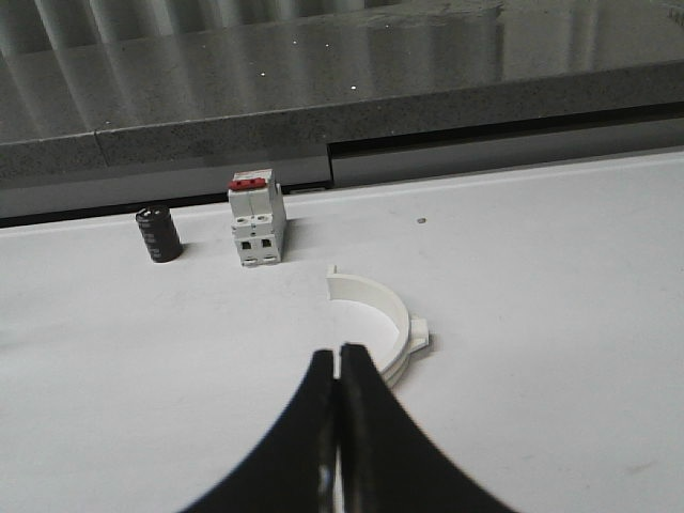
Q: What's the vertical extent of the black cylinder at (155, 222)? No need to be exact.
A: 0.05 metres
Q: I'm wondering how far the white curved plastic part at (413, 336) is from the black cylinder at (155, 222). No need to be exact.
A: 0.26 metres
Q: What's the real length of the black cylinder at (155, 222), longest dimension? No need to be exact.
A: 0.05 metres
